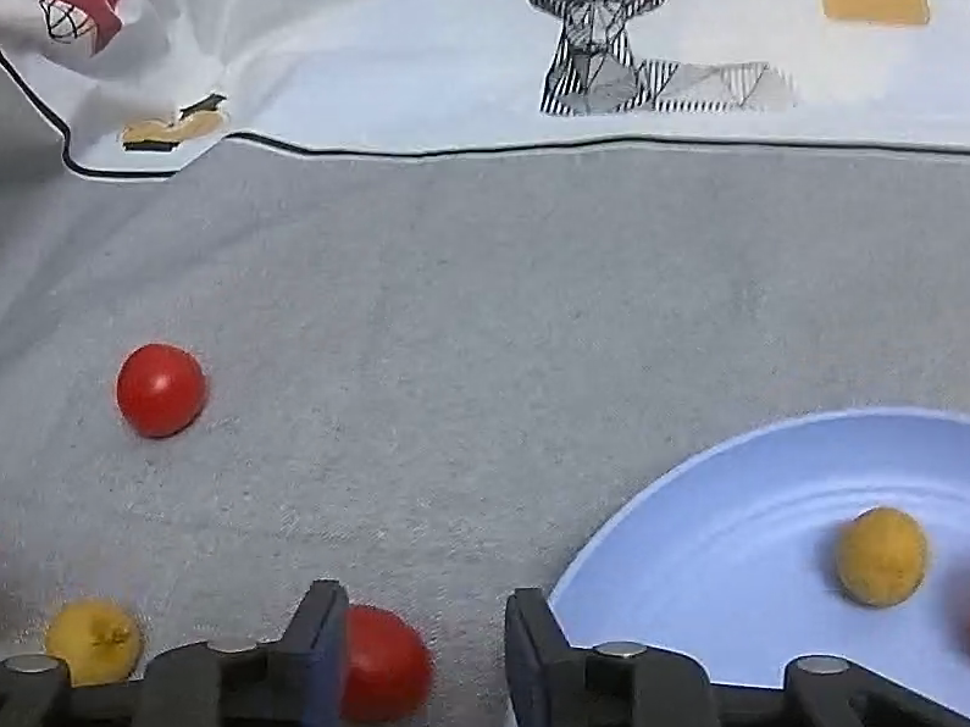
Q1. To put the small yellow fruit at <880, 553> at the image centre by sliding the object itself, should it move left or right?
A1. left

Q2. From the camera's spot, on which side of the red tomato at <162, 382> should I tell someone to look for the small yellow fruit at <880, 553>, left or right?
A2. right

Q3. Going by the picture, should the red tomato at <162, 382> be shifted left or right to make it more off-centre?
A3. left

